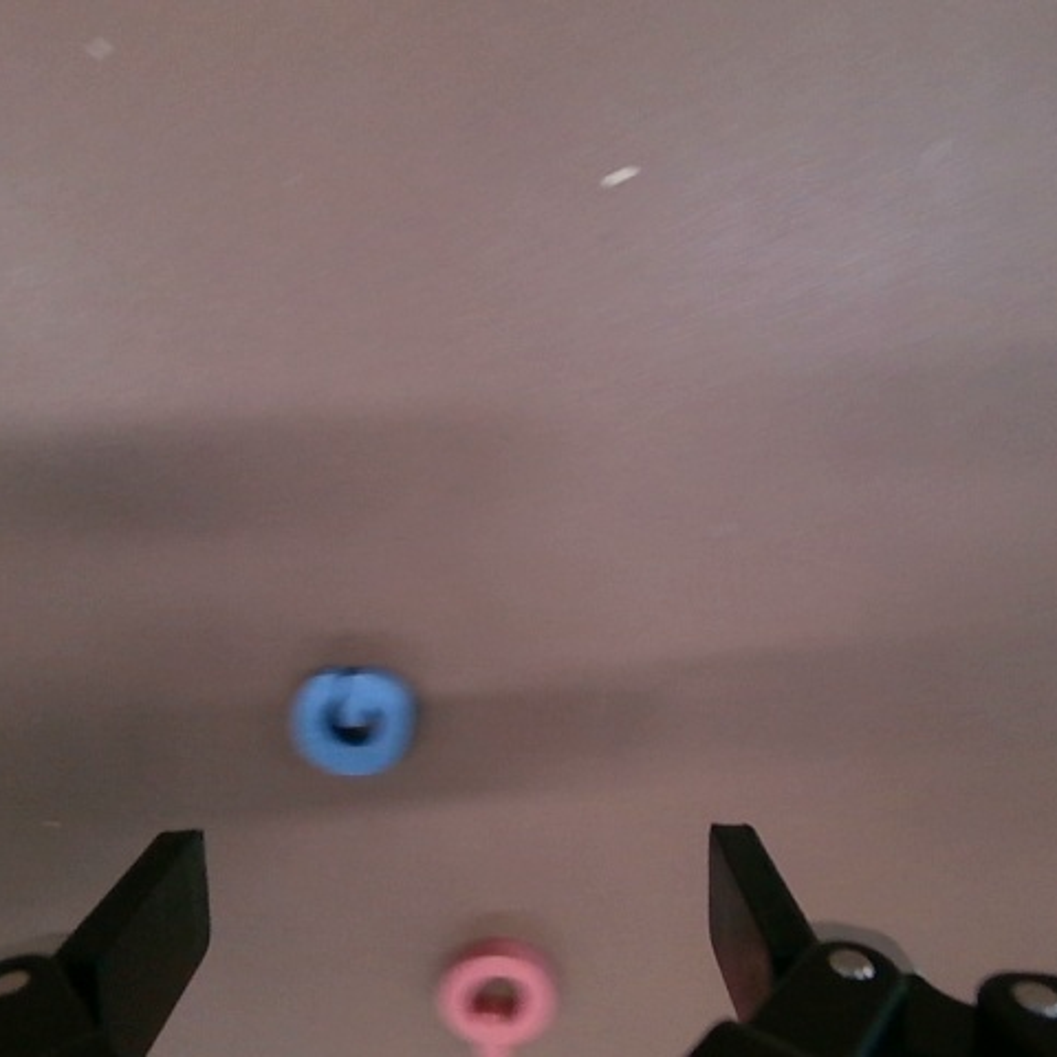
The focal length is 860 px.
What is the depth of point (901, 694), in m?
0.248
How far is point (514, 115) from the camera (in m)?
0.214
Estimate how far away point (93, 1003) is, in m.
0.111
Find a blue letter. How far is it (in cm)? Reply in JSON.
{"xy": [353, 721], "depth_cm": 23.8}
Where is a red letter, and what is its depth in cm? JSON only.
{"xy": [496, 998], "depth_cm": 26.4}
